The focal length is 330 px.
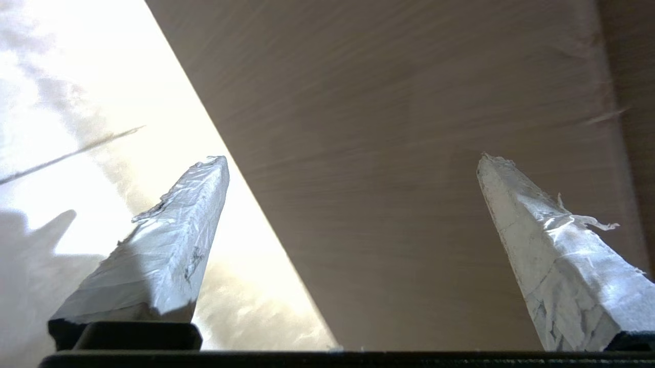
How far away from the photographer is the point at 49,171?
13.66 inches

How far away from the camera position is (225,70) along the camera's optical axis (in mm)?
223

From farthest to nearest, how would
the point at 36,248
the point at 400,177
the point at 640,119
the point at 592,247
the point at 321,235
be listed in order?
the point at 36,248 → the point at 321,235 → the point at 400,177 → the point at 640,119 → the point at 592,247

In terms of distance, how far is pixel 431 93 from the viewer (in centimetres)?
14.3

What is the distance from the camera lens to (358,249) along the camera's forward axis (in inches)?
8.73

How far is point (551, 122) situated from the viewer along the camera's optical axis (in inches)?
4.84

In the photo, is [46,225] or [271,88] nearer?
[271,88]

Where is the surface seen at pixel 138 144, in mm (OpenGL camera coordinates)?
(-238, 50, -406)

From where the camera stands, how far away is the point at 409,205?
6.78 inches

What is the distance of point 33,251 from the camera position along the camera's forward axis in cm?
33.3

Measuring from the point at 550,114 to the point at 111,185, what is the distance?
429 millimetres

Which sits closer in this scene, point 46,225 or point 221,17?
point 221,17

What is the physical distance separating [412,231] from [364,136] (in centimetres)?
5.9

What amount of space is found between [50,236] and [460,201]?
0.407 metres

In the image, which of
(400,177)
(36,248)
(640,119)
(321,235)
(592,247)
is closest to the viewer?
(592,247)

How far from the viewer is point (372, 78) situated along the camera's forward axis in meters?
0.156

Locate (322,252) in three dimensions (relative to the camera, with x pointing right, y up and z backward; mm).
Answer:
(-6, -52, -255)

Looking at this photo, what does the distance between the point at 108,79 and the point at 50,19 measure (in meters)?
0.078

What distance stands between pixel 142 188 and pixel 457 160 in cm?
38.7

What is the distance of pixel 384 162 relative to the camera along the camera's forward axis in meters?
0.168

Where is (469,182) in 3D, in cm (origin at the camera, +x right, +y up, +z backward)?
(6.2, 0.1, -14.7)

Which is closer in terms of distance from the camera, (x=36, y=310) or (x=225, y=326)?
(x=36, y=310)

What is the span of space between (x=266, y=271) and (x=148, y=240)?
444mm
